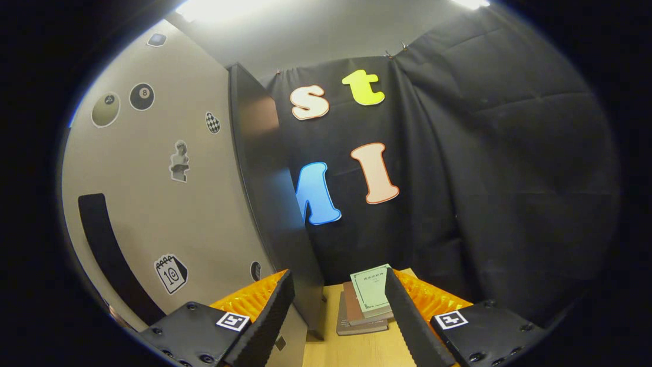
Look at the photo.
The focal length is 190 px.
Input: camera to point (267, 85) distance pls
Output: Roughly 35.7 inches.
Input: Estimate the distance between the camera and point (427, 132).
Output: Roughly 30.6 inches.
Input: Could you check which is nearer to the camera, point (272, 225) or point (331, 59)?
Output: Point (272, 225).
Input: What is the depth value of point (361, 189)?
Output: Roughly 33.6 inches.
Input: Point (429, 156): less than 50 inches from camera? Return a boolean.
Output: True
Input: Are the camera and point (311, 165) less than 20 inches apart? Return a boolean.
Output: False
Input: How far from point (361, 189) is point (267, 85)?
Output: Roughly 33.3 inches.
